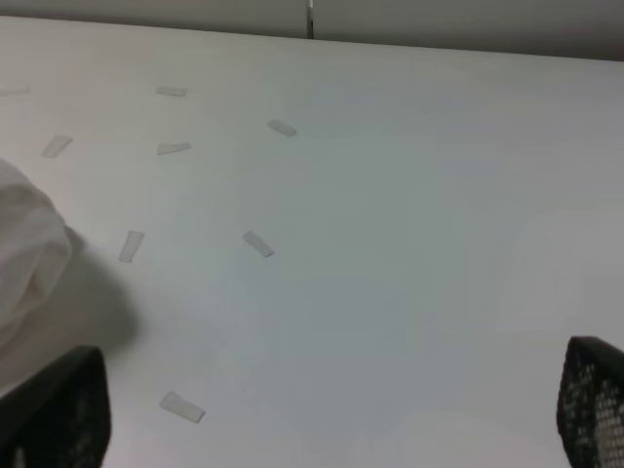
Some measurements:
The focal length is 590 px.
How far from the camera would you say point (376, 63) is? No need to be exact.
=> 63 cm
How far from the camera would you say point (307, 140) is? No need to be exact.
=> 55 cm
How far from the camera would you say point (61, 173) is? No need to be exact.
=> 52 cm
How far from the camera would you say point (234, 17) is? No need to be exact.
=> 67 cm
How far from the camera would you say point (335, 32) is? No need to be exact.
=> 66 cm
